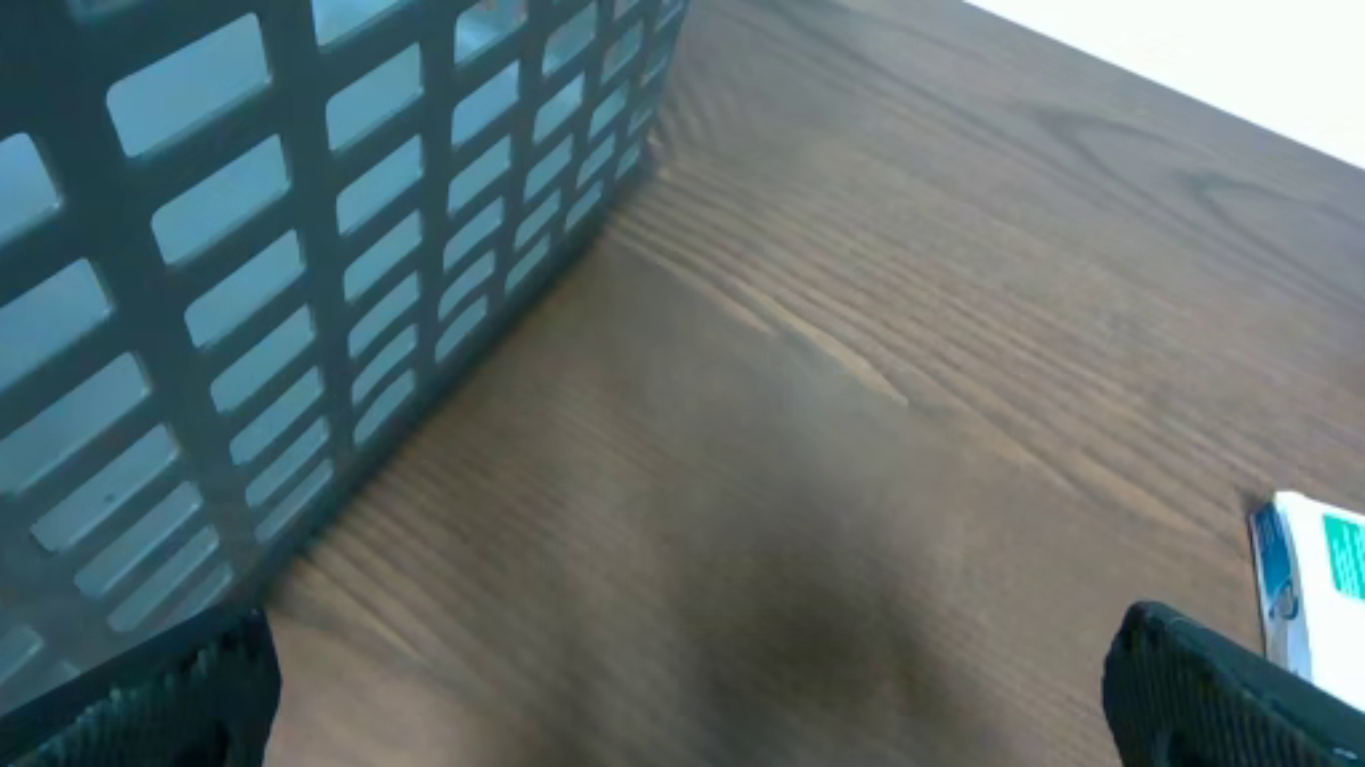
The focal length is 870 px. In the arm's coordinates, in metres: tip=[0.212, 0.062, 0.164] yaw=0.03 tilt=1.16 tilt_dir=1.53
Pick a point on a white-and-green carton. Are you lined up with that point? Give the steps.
White-and-green carton: at (1352, 597)
Where the gripper would land if it went straight down: below the image
Offset right in the image: about 0.262 m
Offset up in the image: about 0.091 m
Image right, in the arm's axes = (cos(yaw), sin(yaw)) = (cos(0.03), sin(0.03)) = (1.000, 0.030)
Image up, in the arm's axes = (-sin(yaw), cos(yaw)) = (-0.030, 1.000)
Move = offset right * image right + offset up * image up = 0.262 * (1.000, 0.030) + 0.091 * (-0.030, 1.000) = (0.259, 0.099) m
Target = tip + move = (0.212, 0.062) + (0.259, 0.099) = (0.471, 0.161) m
Length of the move = sqrt(0.259^2 + 0.099^2) = 0.277 m
Lined up (within 0.02 m)? 0.277 >= 0.02, so no
